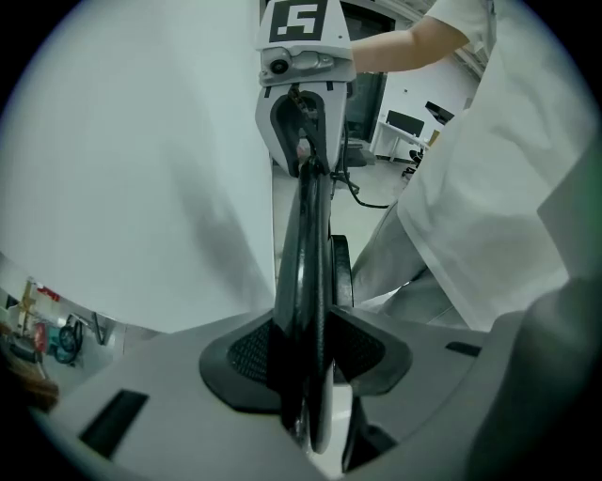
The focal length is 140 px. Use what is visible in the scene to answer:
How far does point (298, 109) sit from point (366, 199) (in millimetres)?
1768

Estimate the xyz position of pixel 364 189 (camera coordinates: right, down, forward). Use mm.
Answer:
(847, -666, 1817)

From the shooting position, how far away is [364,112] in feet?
6.388

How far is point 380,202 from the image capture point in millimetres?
1681

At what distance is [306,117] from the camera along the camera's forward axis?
0.534 ft

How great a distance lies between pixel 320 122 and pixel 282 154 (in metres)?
0.052

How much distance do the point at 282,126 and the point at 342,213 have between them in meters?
1.451

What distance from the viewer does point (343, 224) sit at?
1.427m

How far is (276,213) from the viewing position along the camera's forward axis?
1.492 metres

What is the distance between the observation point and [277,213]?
149.2cm

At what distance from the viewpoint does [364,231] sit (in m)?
1.382

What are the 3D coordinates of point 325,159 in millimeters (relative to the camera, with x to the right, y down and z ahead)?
(24, -83, 138)

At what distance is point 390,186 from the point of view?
190.8cm

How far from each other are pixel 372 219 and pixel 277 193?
3.795 ft

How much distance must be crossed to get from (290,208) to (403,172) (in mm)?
2248

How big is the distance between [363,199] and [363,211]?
0.806 feet

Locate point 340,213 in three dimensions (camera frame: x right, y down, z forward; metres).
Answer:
(0.414, -0.260, 1.507)

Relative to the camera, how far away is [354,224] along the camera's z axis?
1433mm
